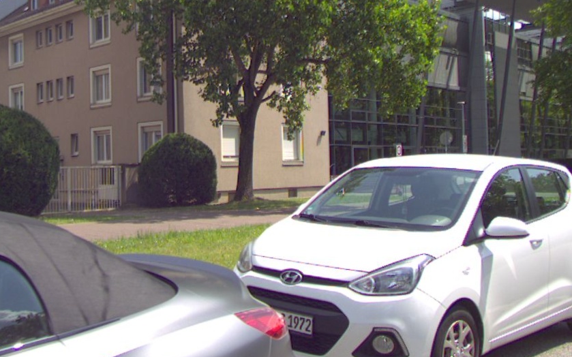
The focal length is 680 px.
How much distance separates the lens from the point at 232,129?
3200 cm

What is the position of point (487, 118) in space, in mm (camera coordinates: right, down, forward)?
(20672, -6321, 78487)

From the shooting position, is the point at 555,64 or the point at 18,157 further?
the point at 555,64

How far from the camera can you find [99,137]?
33.6 m

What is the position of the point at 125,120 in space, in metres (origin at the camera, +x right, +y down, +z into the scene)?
(-7.62, -2.68, 31.62)

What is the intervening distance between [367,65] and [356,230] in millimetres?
18439

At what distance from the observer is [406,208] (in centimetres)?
675

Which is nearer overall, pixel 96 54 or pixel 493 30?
pixel 96 54

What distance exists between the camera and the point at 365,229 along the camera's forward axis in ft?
16.1

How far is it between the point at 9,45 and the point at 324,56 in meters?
21.0

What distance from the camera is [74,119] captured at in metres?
34.1

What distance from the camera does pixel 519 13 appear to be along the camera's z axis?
81841mm

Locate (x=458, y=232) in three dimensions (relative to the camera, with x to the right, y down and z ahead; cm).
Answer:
(109, 34, 484)

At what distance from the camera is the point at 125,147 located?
31.7 metres

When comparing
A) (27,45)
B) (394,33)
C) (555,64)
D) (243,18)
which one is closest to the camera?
(243,18)

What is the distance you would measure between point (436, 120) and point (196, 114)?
4659 centimetres

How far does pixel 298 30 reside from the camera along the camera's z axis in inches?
778

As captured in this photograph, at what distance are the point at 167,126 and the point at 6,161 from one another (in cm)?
1183

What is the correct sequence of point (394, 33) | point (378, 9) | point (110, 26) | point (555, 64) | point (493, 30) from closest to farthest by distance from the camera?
point (378, 9)
point (394, 33)
point (110, 26)
point (555, 64)
point (493, 30)

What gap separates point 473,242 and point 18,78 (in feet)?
122

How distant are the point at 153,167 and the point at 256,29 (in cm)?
847

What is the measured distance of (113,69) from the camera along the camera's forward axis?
105ft

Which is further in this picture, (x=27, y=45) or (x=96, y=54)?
(x=27, y=45)
